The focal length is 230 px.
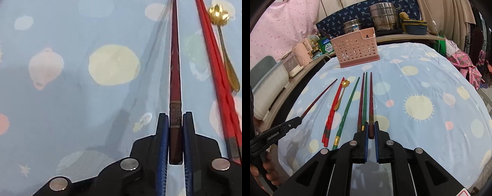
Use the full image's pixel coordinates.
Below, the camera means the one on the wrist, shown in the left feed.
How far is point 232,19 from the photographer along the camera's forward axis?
24.6 centimetres

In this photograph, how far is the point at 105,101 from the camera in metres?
0.19

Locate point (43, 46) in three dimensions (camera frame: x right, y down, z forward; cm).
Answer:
(-7.9, -4.8, 21.9)

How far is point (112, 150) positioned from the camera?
17.2 centimetres

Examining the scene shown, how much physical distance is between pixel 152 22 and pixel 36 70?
0.13 m

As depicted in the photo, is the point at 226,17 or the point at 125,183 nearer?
the point at 125,183

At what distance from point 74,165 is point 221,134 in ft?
0.39

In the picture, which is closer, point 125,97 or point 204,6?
point 125,97

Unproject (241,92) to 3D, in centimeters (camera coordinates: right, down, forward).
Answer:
(11.2, -0.2, 19.6)

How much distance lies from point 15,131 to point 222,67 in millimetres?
197

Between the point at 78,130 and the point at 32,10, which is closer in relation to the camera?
the point at 78,130

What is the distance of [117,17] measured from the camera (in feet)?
0.79

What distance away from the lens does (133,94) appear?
19.5 centimetres

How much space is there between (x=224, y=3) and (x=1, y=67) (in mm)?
276

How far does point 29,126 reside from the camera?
0.18m

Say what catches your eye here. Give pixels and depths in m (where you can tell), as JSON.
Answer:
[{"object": "dark red chopstick", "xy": [174, 63]}, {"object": "gold spoon", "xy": [225, 48], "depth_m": 0.223}]

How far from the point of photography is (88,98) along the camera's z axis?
19.2 centimetres

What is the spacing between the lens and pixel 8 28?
23.1 centimetres
